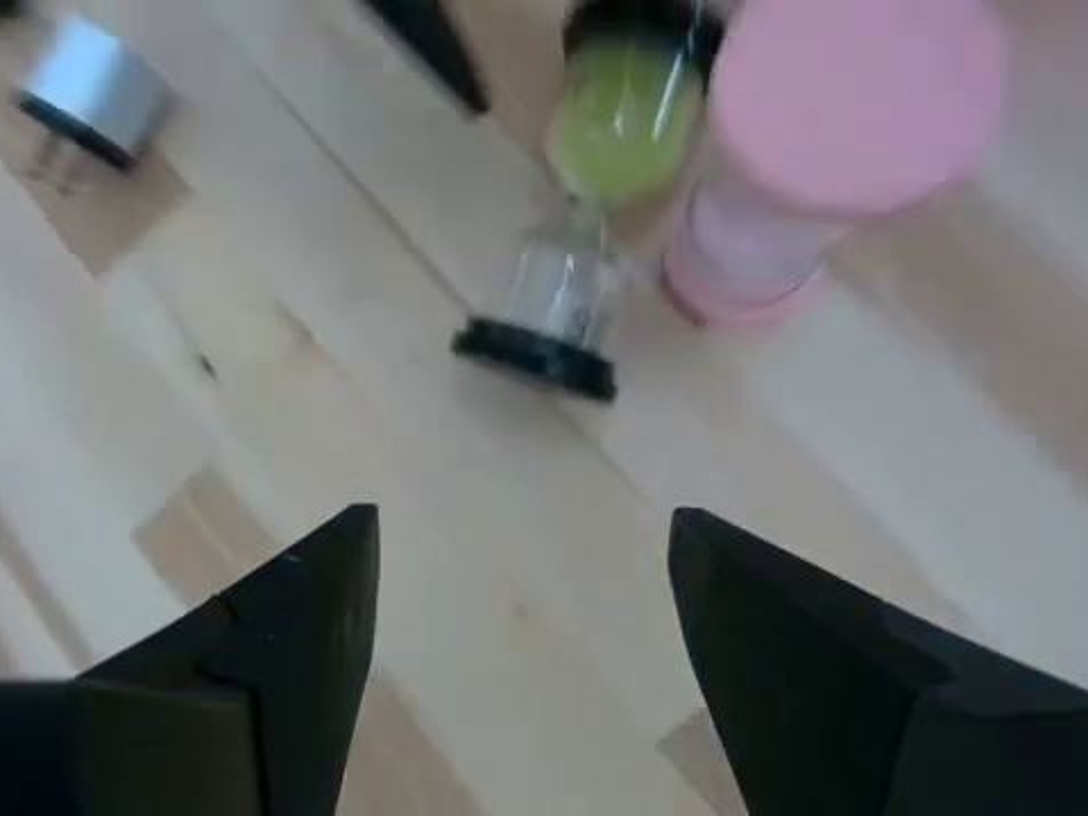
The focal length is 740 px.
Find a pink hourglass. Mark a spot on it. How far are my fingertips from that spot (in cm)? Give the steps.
Where the fingertips would meet: pixel (528, 536), depth ≈ 10.9 cm
Pink hourglass: pixel (855, 103), depth ≈ 11.5 cm
Ahead = object depth - fingertip depth = 11.5 - 10.9 = 0.6 cm
Right of the fingertips ≈ 5.3 cm
Down from the fingertips ≈ -6.7 cm
Total distance = sqrt(ahead^2 + right^2 + down^2) = sqrt(0.6^2 + 5.3^2 + (-6.7)^2) = 8.6 cm
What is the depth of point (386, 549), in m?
0.23
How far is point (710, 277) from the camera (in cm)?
18.9
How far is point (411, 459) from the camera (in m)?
0.23
